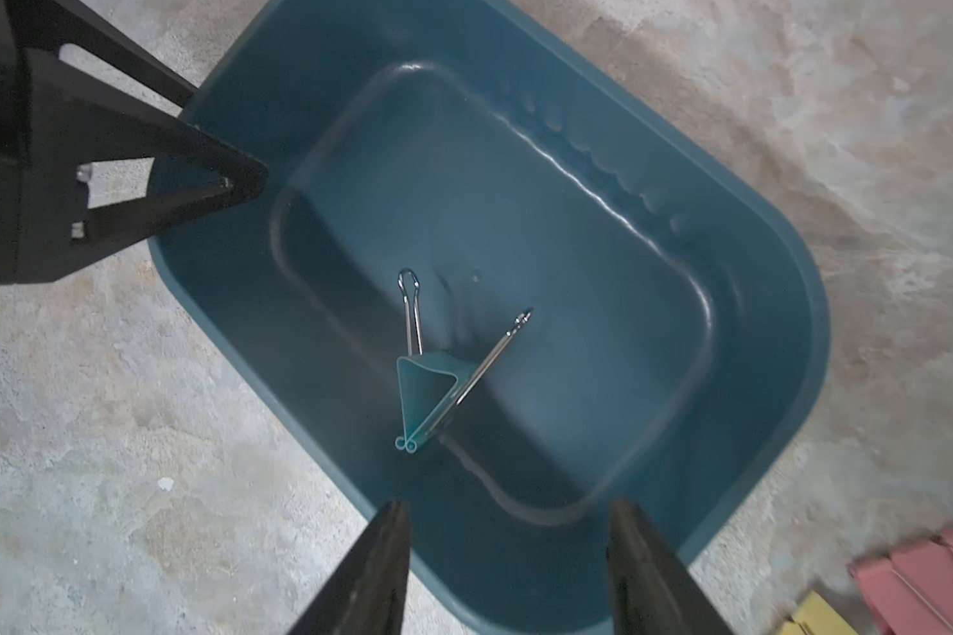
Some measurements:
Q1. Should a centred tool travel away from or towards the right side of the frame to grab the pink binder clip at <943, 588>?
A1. Towards.

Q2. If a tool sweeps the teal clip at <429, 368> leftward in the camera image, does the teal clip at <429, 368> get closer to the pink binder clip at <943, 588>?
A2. No.

